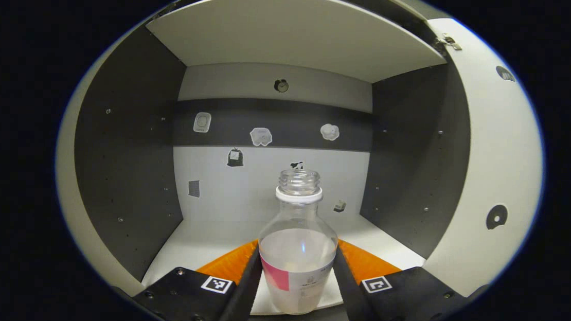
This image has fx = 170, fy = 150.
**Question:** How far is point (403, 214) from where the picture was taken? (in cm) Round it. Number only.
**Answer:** 26

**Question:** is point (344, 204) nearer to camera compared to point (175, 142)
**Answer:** No.

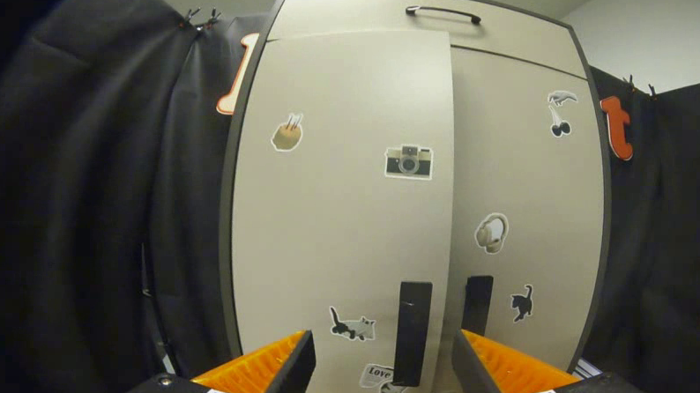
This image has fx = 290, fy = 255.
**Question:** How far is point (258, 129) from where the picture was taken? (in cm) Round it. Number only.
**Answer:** 29

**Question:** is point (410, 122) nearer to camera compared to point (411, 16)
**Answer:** Yes.

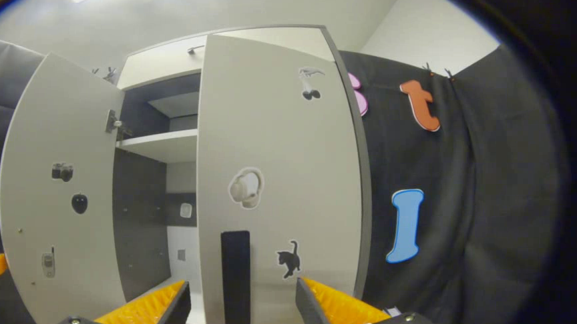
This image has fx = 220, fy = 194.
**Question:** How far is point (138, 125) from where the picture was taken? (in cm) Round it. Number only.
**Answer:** 44

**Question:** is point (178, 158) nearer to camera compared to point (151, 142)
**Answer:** No.

